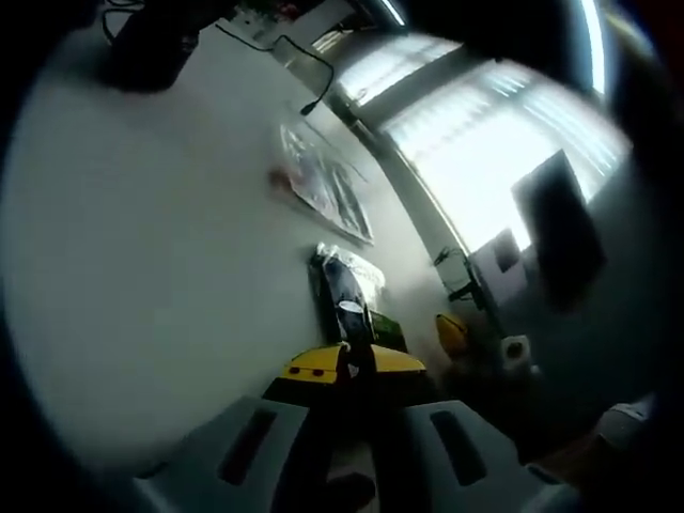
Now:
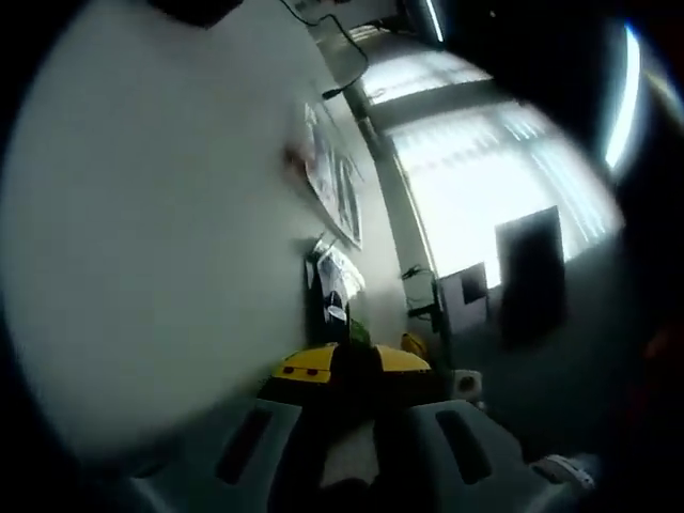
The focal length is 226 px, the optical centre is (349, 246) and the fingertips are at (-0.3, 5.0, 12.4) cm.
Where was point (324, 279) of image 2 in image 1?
[332, 278]
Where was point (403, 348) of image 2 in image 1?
[440, 331]
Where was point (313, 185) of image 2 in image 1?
[303, 197]
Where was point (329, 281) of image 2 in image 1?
[339, 280]
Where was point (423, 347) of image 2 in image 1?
[462, 326]
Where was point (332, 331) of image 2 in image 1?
[350, 326]
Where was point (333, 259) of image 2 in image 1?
[340, 258]
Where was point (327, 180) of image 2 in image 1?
[319, 189]
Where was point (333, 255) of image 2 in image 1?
[340, 255]
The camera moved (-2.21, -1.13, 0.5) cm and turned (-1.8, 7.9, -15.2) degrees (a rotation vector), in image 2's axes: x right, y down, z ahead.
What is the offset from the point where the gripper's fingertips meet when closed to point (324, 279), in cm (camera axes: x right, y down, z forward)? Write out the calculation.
In image 1: (332, 278)
Lens distortion: small
Without the rotation = (332, 278) rotated by (1.8, -7.9, 15.2) degrees = (294, 262)
Disparity in x = 294 - 324 = -30 px
Pixels from centre = 294 - 349 = -55 px
Depth = (focal length * move right - pixels from centre * move ahead) / disparity = (226 * (-2.21) - (-55) * 0.5) / (-30) = (-499.46 - (-27.5)) / (-30) = -471.96 / (-30) = 15.7 cm
Right of the camera = (x - centre x) * depth / focal length = (324 - 349) * 15.7 / 226 = -1.7 cm
Down from the camera = (y - centre y) * depth / focal length = (279 - 246) * 15.7 / 226 = 2.3 cm
Offset = (right, down, depth) - fingertips = (-1.7, 2.3, 15.7) - (-0.3, 5.0, 12.4) = (-1.4, -2.7, 3.3) cm
Between the fingers? no
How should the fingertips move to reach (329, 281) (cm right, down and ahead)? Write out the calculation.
In image 1: (339, 280)
Lens distortion: small
Without the rotation = (339, 280) rotated by (1.8, -7.9, 15.2) degrees = (300, 265)
Disparity in x = 300 - 329 = -29 px
Pixels from centre = 300 - 349 = -49 px
Depth = (focal length * move right - pixels from centre * move ahead) / disparity = (226 * (-2.21) - (-49) * 0.5) / (-29) = (-499.46 - (-24.5)) / (-29) = -474.96 / (-29) = 16.4 cm
Right of the camera = (x - centre x) * depth / focal length = (329 - 349) * 16.4 / 226 = -1.5 cm
Down from the camera = (y - centre y) * depth / focal length = (281 - 246) * 16.4 / 226 = 2.5 cm
Offset = (right, down, depth) - fingertips = (-1.5, 2.5, 16.4) - (-0.3, 5.0, 12.4) = (-1.2, -2.5, 4.0) cm
Between the fingers? no
